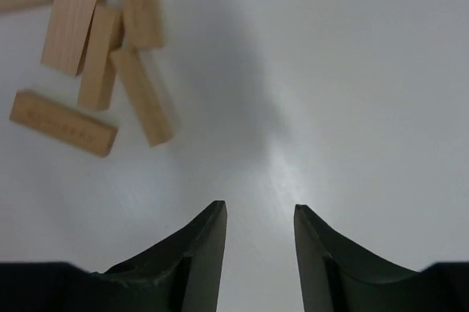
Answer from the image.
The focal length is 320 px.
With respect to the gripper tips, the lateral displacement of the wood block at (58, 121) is 16 centimeters left.
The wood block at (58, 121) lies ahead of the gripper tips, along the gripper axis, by 11 centimeters.
